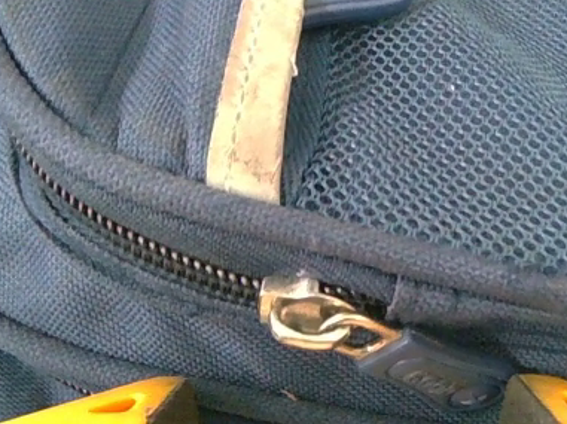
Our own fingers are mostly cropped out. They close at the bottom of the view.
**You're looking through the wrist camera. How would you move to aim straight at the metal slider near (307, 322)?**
left: 0.7 centimetres and up: 2.1 centimetres

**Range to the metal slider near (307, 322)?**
around 8.2 centimetres

